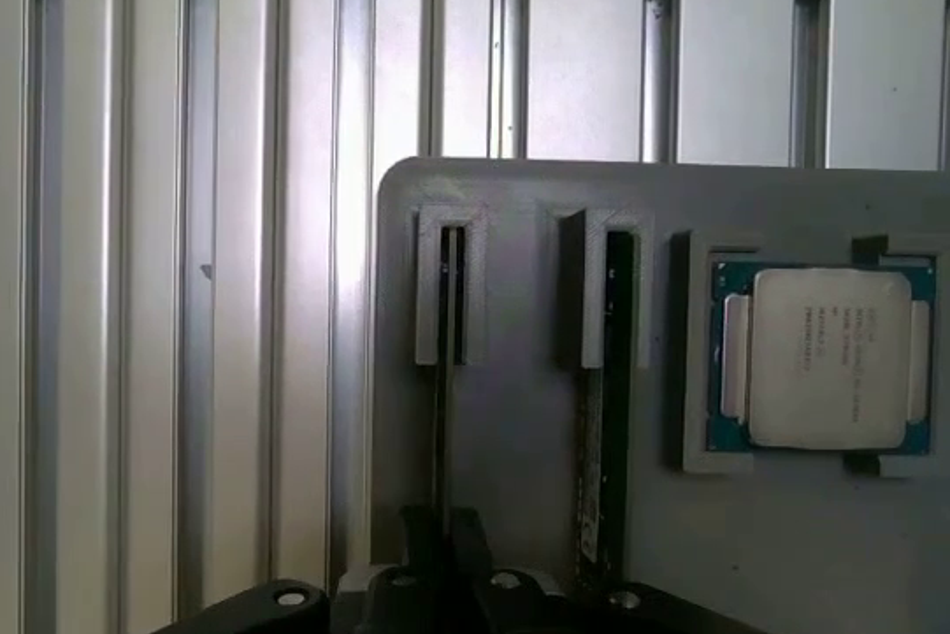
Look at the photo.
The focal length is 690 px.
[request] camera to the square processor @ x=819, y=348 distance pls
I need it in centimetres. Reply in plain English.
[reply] Seen from the camera, the square processor @ x=819, y=348 lies at a depth of 15.8 centimetres.
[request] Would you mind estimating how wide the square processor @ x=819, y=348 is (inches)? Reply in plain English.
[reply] The physical width of the square processor @ x=819, y=348 comes out to 2.0 inches.
